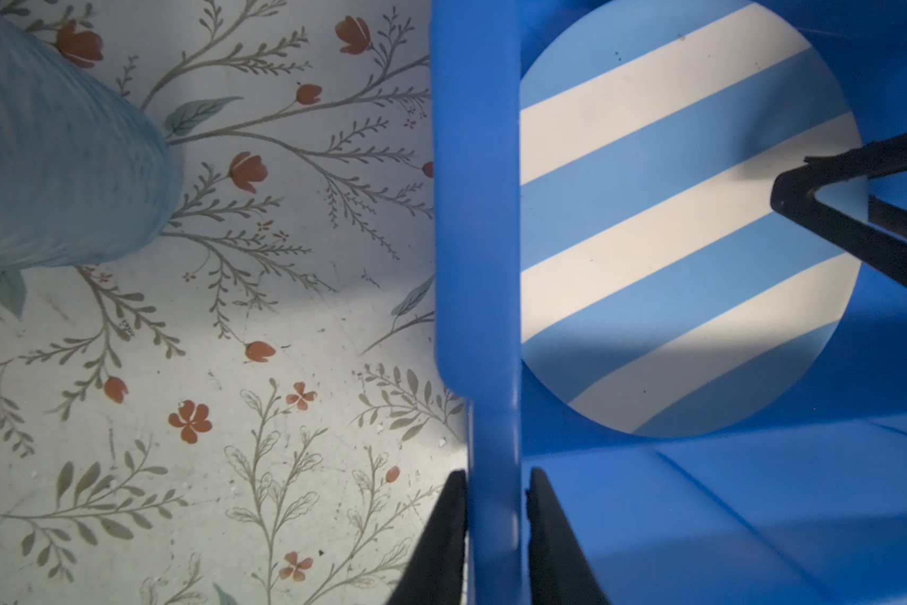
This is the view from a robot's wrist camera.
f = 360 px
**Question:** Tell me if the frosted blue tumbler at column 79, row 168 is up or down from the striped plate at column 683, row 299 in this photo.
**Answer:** up

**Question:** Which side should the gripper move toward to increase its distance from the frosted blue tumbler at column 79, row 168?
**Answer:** right

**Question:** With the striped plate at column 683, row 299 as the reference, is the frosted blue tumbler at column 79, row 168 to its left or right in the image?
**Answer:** left

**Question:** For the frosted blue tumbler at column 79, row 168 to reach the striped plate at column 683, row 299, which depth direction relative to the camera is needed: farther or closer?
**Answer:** farther

